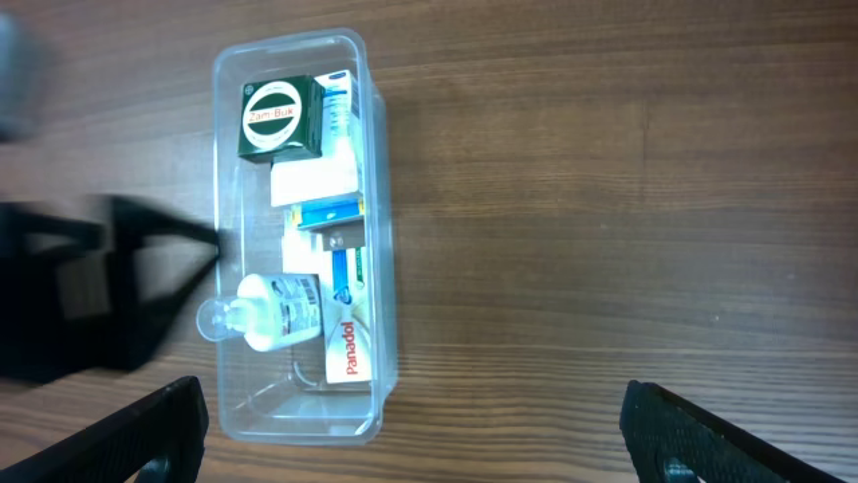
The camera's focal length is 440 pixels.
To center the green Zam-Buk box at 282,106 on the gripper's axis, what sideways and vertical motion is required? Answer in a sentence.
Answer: The gripper should go 115 millimeters to the left and 25 millimeters up.
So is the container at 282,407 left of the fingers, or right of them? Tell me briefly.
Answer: Left, that's it.
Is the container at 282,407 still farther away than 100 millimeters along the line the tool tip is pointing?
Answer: yes
